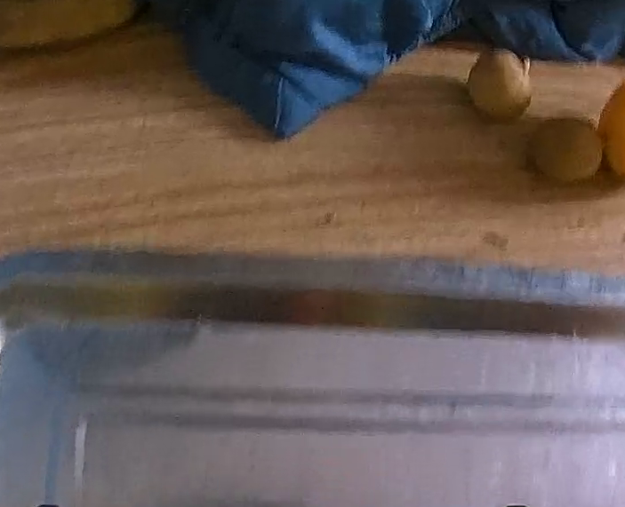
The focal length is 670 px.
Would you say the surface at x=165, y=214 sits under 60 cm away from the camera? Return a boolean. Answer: True
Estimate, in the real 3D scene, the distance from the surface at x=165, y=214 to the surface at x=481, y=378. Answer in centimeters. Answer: Approximately 12.6 cm.
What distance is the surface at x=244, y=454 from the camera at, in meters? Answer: Approximately 0.202 m.
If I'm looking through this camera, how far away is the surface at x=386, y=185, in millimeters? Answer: Approximately 249 mm.
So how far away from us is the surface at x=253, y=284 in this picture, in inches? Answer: Approximately 8.3 in.
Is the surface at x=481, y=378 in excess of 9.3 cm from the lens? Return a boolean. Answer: True
